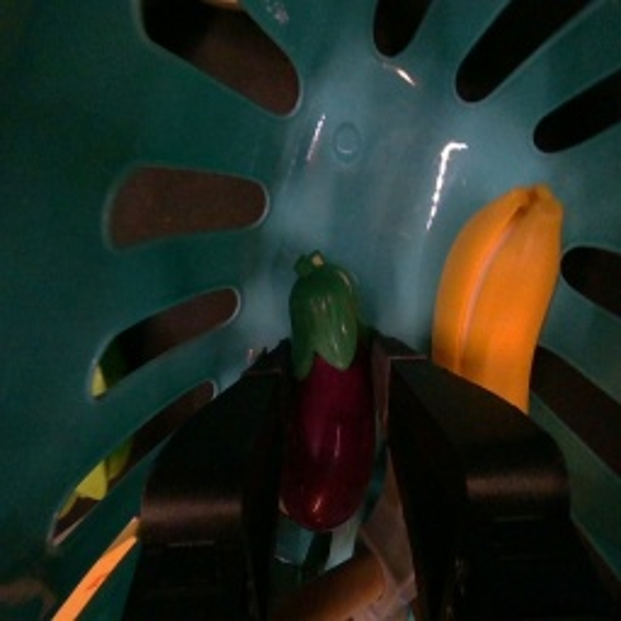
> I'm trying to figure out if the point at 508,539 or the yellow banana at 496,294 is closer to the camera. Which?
the point at 508,539
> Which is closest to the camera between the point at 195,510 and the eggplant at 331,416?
the point at 195,510
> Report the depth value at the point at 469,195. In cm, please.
14.7 cm
